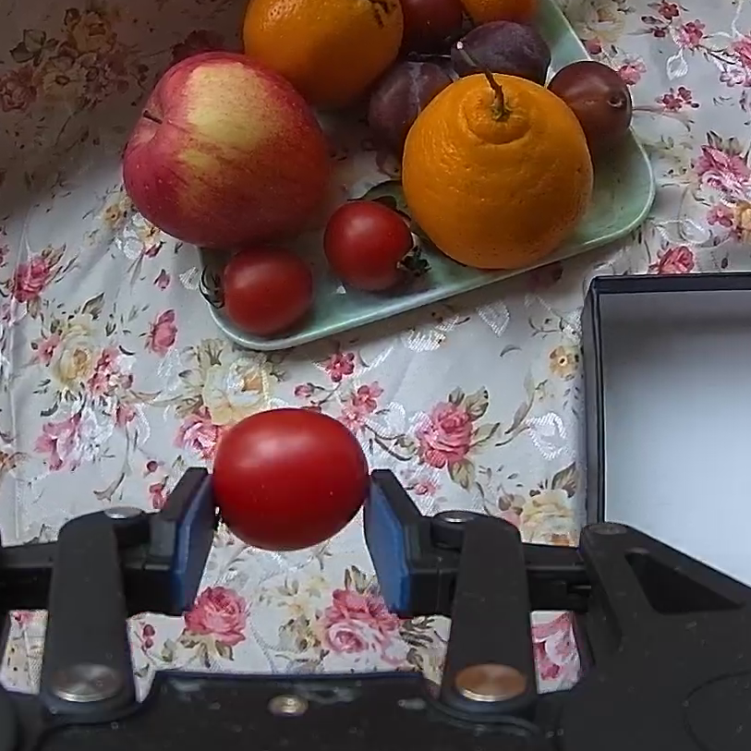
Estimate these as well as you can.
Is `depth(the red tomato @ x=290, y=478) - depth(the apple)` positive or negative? negative
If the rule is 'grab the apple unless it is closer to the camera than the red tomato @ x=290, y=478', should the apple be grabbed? yes
